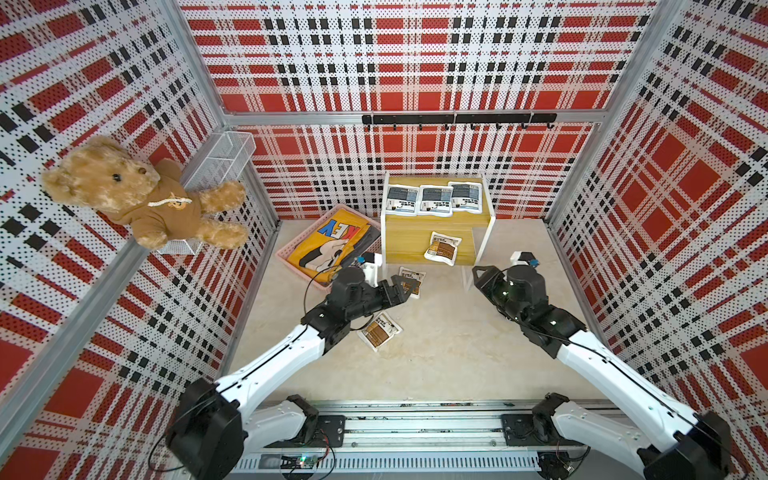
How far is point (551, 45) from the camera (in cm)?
78.6
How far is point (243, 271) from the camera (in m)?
1.05
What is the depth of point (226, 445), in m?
0.40
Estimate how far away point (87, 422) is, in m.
0.53
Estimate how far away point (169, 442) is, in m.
0.42
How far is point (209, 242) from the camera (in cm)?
64.3
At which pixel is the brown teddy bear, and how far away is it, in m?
(101, 172), 0.491 m
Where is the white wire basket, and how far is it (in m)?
(226, 155), 0.900 m
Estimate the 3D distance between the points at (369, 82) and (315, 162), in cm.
35.5
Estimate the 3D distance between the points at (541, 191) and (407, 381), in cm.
88.7
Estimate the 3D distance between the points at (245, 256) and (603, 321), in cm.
126.4
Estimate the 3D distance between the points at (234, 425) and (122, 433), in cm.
41.5
